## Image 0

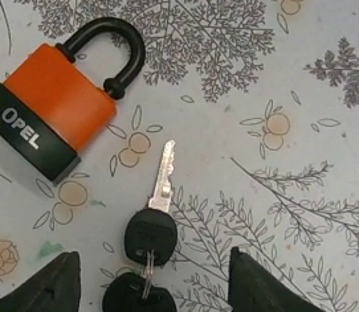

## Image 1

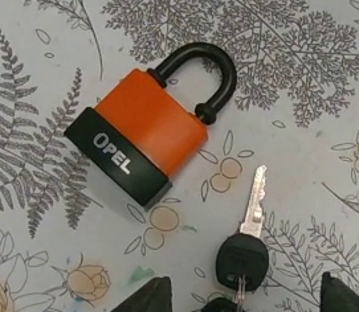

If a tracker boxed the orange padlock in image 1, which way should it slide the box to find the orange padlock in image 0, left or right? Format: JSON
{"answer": "left"}
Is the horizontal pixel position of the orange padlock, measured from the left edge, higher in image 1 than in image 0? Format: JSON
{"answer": "yes"}
